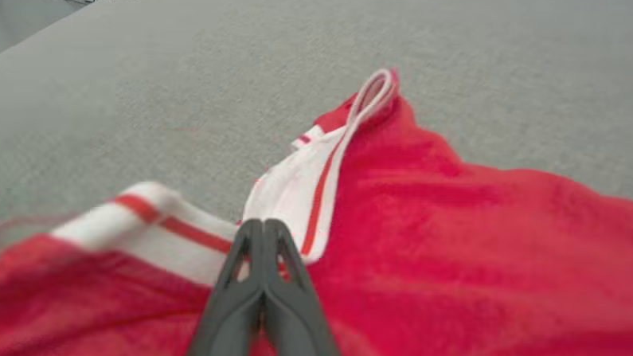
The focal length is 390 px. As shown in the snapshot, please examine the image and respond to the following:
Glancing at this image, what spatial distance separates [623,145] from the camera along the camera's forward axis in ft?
0.608

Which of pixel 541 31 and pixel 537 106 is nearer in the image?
pixel 537 106

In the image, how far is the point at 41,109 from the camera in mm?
262

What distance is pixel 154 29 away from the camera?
1.118 feet

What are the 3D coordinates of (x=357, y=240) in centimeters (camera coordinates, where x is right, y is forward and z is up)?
(1.4, 13.7, -2.1)

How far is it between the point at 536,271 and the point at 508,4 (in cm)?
25.7

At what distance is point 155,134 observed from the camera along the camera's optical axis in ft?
0.727

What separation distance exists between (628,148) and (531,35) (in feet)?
0.379

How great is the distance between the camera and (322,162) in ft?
0.491

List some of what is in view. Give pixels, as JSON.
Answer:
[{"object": "garment", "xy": [516, 284]}]

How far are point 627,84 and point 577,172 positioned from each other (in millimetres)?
83

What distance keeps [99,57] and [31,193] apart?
0.510ft

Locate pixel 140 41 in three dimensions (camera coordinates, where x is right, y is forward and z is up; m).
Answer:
(-0.149, 0.325, 0.116)

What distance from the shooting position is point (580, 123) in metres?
0.198

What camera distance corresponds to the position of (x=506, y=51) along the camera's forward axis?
25.5 cm

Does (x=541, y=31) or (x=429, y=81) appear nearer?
(x=429, y=81)

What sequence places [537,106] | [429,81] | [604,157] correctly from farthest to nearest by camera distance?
[429,81] > [537,106] > [604,157]

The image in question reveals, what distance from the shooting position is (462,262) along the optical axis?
127 millimetres
